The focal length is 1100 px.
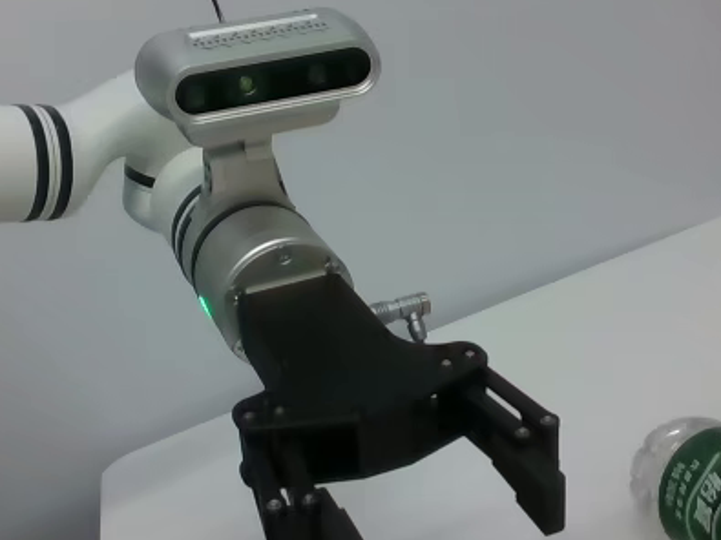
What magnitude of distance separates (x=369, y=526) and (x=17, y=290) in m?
0.379

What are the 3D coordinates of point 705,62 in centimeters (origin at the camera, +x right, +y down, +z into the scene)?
(29.1, -17.5, 93.9)

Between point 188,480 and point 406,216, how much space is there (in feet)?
0.931

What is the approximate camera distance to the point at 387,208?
0.921 meters

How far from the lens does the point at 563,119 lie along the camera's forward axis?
0.929m

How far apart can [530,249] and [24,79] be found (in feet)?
1.434

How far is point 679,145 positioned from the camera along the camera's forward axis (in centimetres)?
95.3

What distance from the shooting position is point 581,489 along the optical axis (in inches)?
24.17

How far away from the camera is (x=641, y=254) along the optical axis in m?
0.949

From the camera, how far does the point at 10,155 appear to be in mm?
496

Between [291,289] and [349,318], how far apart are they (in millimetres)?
32

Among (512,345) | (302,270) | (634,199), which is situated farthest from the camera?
(634,199)

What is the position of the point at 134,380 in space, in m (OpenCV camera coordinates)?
(-0.186, 0.091, 0.909)

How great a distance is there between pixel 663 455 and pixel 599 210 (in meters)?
0.472

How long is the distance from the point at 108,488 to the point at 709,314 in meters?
0.457

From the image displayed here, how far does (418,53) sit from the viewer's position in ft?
2.930

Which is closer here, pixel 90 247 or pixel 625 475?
pixel 625 475

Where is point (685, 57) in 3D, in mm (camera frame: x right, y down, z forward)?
(273, -179, 935)

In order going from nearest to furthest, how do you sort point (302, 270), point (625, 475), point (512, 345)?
point (302, 270) < point (625, 475) < point (512, 345)

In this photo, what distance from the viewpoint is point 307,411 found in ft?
1.274

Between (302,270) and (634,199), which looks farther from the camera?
(634,199)

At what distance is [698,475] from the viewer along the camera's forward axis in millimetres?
481

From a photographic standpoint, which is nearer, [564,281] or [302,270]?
[302,270]
